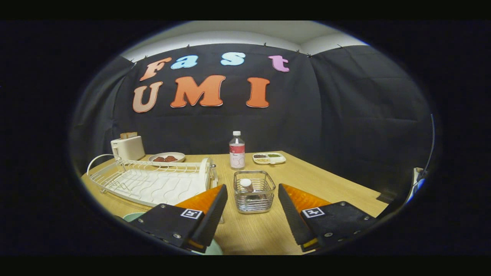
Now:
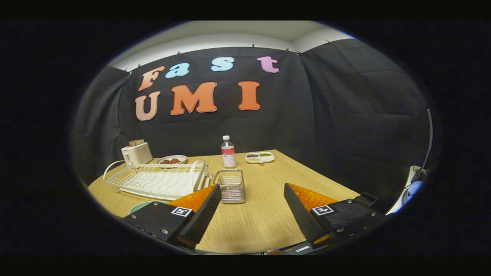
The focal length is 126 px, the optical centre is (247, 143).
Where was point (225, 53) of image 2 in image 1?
[237, 49]
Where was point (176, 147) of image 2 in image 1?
[173, 143]
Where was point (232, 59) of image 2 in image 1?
[243, 54]
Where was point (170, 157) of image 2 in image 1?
[166, 154]
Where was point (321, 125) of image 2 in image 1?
[328, 128]
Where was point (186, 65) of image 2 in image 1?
[195, 57]
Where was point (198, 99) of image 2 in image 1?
[204, 92]
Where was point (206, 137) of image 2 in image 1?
[207, 133]
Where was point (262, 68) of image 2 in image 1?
[273, 66]
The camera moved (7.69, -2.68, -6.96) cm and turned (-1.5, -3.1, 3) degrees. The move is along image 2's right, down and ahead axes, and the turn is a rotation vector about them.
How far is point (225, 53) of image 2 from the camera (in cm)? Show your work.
Same point in image 1: (237, 49)
Lens distortion: too large to triangulate
Depth by eye ~ 71.4 cm
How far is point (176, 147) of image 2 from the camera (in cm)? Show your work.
Same point in image 1: (173, 143)
Lens distortion: too large to triangulate
Depth by eye ~ 81.6 cm
